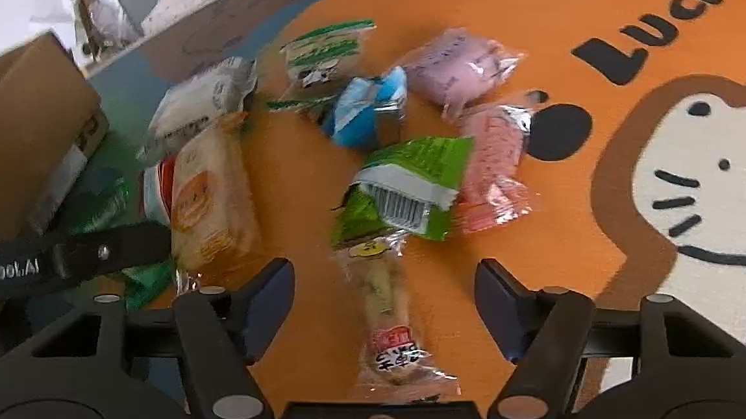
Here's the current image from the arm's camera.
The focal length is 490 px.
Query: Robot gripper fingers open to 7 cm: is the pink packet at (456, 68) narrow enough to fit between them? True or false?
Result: true
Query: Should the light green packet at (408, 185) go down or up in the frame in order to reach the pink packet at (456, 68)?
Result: up
